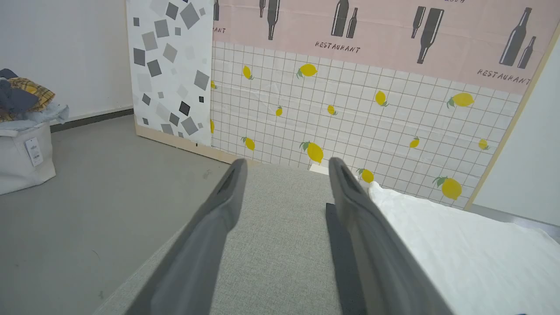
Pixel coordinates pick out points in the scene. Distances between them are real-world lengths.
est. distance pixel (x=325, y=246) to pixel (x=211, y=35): 100 cm
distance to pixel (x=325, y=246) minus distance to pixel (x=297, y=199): -10 cm
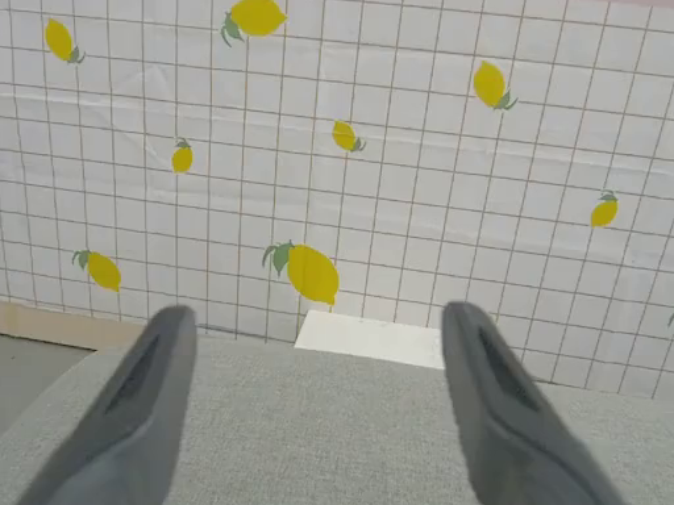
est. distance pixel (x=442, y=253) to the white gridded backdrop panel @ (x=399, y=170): 13 cm
